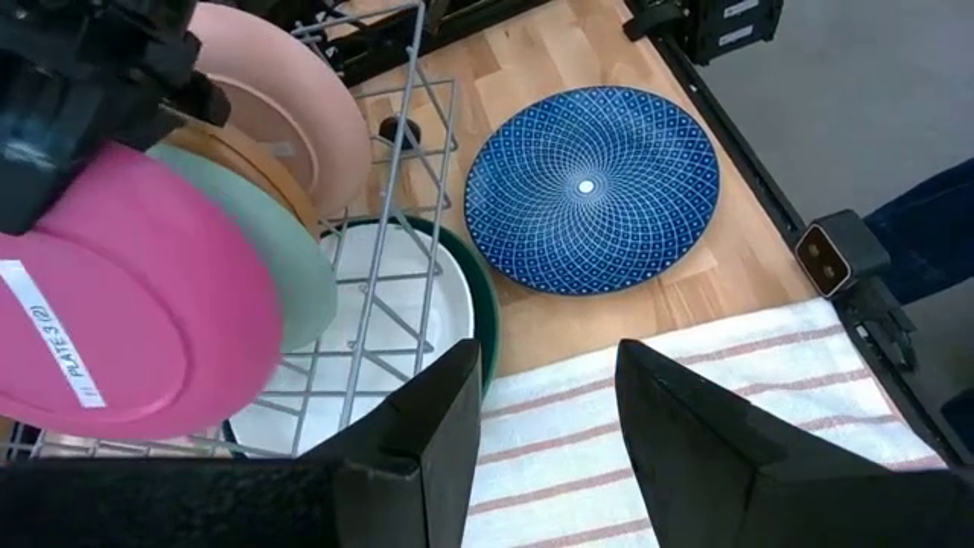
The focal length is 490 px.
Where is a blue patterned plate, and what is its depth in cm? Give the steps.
Location: (594, 181)
Edge pixels: (466, 191), (717, 191)
Apparent span = 717 - 466 = 251 px
Physical span ≈ 21.1 cm
Depth = focal length × physical span / apparent span = 490 × 21.1 / 251 = 41.2 cm
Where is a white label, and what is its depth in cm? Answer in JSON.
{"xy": [25, 289], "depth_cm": 20.9}
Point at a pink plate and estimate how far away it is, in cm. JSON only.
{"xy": [140, 314], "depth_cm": 21.2}
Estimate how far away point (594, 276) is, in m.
0.391
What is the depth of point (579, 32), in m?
0.544
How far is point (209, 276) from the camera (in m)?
0.219
